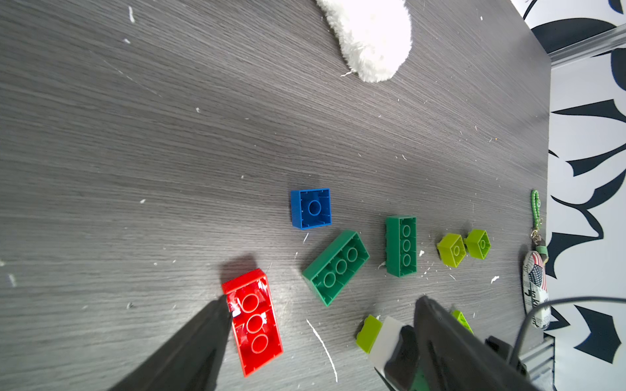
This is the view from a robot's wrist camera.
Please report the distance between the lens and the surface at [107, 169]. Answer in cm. 14.5 centimeters.
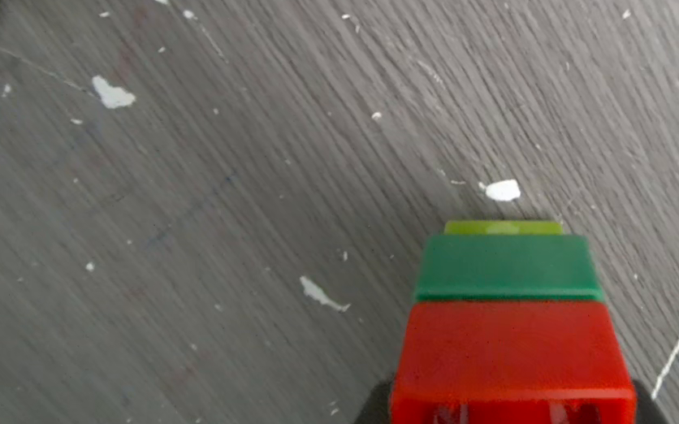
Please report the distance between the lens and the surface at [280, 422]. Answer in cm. 19.0 centimeters.
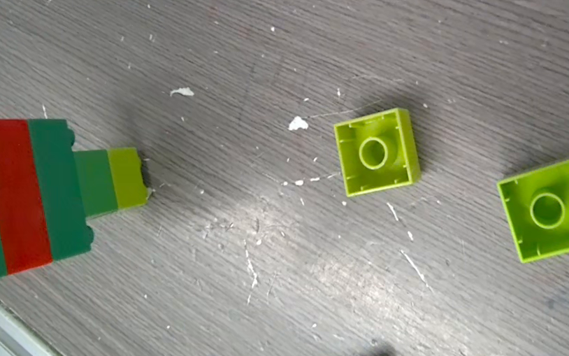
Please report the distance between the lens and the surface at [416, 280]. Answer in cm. 22.4 centimeters.
